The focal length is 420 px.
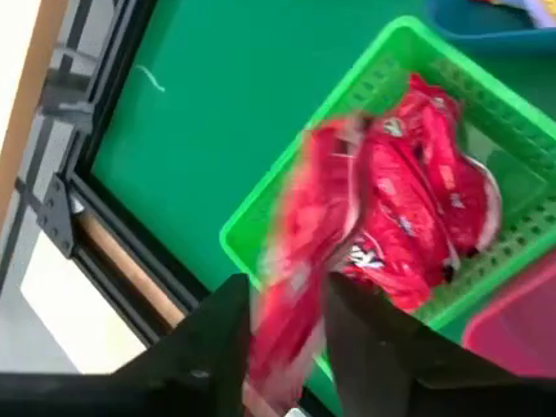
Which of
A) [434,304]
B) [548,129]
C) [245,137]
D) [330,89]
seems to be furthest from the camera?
[245,137]

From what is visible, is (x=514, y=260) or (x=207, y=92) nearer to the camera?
(x=514, y=260)

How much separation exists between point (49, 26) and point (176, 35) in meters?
0.155

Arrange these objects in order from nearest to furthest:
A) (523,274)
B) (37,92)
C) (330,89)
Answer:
(523,274)
(330,89)
(37,92)

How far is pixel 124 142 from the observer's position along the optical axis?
35.8 centimetres

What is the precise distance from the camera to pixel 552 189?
0.695 feet

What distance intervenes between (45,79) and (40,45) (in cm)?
3.2

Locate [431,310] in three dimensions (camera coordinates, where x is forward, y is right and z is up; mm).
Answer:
(204, 72, -49)

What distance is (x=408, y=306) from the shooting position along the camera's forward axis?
0.699 feet

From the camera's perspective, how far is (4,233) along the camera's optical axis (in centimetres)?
46.6

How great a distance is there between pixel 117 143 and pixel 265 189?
7.61 inches

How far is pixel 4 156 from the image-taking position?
41.7 centimetres

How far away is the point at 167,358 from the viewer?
0.199 feet

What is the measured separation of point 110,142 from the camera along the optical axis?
0.367 meters

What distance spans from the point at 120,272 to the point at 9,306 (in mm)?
224

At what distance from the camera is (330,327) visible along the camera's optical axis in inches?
3.79

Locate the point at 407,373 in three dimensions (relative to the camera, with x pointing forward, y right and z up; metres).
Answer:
(0.061, 0.018, -0.024)

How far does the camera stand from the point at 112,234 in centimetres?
35.1

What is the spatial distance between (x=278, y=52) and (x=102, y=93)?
161 mm

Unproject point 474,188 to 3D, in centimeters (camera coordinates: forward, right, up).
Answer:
(21.5, 9.5, 1.0)

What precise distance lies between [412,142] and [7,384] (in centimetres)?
20.9

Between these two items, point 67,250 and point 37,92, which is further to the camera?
point 37,92

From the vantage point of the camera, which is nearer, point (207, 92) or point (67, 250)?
point (207, 92)
